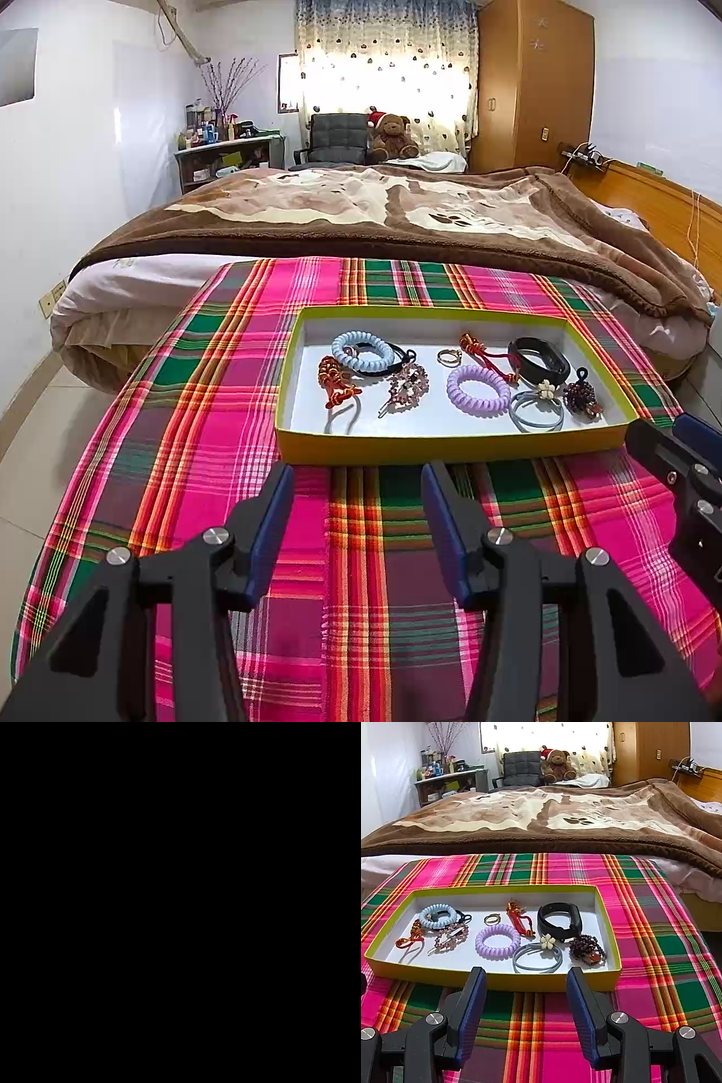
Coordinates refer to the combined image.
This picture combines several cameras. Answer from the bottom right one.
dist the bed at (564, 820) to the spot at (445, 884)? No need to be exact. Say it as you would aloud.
Seventy-one centimetres

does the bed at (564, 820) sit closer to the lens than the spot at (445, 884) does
No

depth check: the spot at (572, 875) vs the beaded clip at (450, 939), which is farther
The spot at (572, 875)

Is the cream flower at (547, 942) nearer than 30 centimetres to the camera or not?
Yes

